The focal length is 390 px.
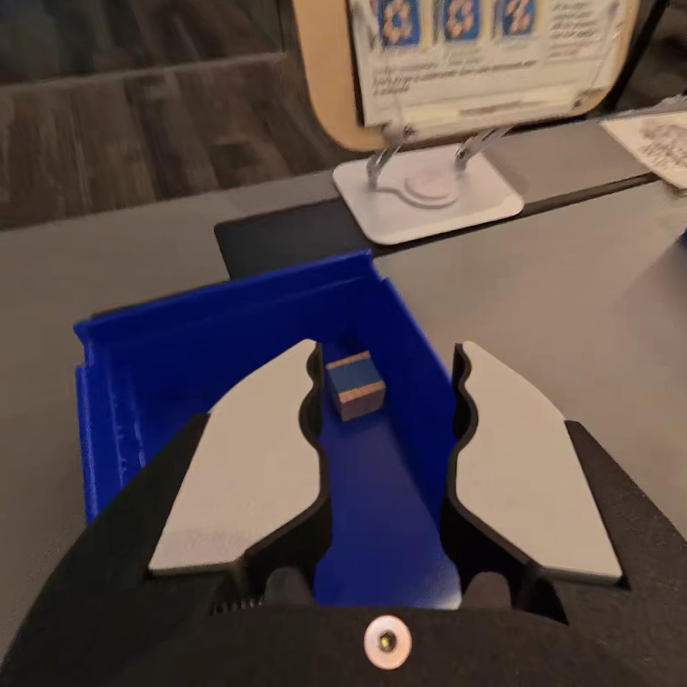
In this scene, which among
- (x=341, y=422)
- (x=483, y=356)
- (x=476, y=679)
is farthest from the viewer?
(x=341, y=422)

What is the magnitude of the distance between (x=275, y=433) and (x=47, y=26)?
3.619 metres

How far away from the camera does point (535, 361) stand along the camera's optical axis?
14.64 inches

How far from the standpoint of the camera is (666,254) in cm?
45.5

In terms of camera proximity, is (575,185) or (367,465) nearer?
(367,465)

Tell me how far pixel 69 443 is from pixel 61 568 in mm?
331

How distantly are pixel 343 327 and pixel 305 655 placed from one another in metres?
0.334

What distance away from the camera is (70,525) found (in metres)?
0.305

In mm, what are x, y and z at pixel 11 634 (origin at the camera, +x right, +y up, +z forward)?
(-209, -187, 268)

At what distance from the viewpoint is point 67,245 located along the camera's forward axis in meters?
0.477

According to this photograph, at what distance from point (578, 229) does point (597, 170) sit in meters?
0.151

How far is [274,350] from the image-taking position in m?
0.366

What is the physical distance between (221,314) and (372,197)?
0.972 ft

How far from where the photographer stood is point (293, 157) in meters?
1.870

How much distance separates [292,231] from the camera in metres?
0.489

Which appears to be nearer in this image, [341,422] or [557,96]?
[341,422]

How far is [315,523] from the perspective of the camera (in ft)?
0.231

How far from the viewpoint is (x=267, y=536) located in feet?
0.215

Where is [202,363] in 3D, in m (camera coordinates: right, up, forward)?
(-0.114, -0.019, 0.345)

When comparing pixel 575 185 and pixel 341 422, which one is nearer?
pixel 341 422

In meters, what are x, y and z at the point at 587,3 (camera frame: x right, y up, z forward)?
(0.227, 0.313, 0.355)

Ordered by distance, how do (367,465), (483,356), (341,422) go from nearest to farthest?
1. (483,356)
2. (367,465)
3. (341,422)

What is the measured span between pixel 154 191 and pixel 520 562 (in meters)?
1.952
